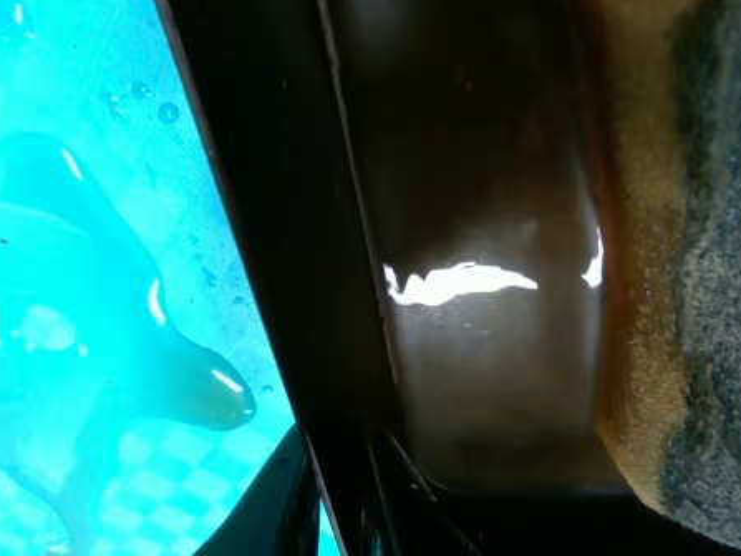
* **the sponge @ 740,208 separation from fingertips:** 7.7 cm.
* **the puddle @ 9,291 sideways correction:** Left: 7.6 cm.
